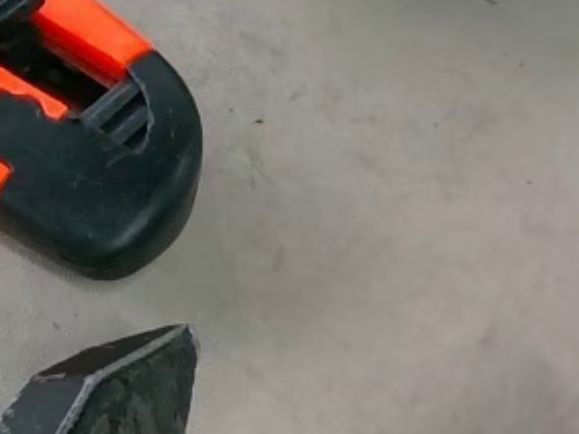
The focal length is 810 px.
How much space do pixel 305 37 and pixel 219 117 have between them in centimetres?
2.7

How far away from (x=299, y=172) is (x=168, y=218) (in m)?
0.024

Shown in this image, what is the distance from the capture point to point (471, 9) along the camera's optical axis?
171 mm

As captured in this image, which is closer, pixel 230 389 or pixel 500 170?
pixel 230 389

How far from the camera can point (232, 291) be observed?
0.393ft

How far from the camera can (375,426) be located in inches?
4.50

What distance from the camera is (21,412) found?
0.241 feet

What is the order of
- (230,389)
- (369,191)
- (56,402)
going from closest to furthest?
(56,402)
(230,389)
(369,191)

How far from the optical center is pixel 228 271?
0.121 metres

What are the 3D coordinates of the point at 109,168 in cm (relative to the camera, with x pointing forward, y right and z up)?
(12.2, -2.5, 0.7)

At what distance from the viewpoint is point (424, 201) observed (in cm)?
13.9

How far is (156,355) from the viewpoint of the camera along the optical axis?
9.1 centimetres

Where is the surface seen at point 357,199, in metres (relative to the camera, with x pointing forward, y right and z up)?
(0.136, 0.011, 0.003)

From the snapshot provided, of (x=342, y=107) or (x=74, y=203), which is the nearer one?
(x=74, y=203)

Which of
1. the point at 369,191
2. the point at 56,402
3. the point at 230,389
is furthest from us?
the point at 369,191

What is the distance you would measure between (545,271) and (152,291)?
67 millimetres

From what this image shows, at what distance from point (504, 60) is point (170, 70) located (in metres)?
0.070

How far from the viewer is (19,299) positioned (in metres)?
0.112

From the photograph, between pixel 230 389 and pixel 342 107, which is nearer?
pixel 230 389

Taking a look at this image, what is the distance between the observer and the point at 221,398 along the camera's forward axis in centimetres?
11.1

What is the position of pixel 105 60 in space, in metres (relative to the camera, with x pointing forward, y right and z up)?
(0.133, -0.028, 0.024)

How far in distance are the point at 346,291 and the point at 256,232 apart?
17 mm

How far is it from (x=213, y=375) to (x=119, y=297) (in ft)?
0.055
